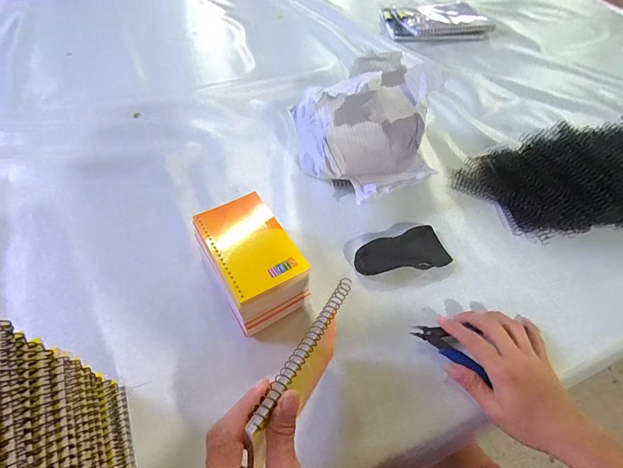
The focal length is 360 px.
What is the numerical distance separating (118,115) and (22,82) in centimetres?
24.5

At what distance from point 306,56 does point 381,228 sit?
20.04 inches

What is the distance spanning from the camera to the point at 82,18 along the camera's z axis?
881mm

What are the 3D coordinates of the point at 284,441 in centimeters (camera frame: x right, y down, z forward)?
(-1.8, 13.7, 23.6)

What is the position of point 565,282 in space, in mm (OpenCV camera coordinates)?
(313, 59, 437)

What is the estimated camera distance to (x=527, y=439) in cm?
31.1

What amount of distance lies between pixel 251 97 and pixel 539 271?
0.55m

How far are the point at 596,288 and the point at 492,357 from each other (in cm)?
21.8

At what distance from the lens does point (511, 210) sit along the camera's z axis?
0.49 metres

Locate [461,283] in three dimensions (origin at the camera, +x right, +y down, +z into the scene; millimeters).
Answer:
(182, 59, 431)

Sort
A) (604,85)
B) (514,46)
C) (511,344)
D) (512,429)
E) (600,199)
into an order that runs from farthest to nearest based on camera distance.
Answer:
1. (514,46)
2. (604,85)
3. (600,199)
4. (511,344)
5. (512,429)

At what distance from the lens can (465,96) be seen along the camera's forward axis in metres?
0.69

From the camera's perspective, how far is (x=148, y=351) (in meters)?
0.38

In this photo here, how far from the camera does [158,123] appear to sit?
61.9cm

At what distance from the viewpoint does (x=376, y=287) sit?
430 millimetres

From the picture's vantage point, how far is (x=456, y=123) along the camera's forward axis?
2.087 feet

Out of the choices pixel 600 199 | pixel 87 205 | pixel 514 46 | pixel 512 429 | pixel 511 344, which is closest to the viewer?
pixel 512 429

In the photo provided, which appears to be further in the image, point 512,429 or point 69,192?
point 69,192

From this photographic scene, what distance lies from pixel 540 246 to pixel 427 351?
222 mm

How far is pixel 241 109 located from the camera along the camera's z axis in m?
0.66

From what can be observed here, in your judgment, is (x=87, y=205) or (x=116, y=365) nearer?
(x=116, y=365)

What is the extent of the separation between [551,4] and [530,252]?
927 millimetres

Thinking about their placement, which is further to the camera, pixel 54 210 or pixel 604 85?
pixel 604 85
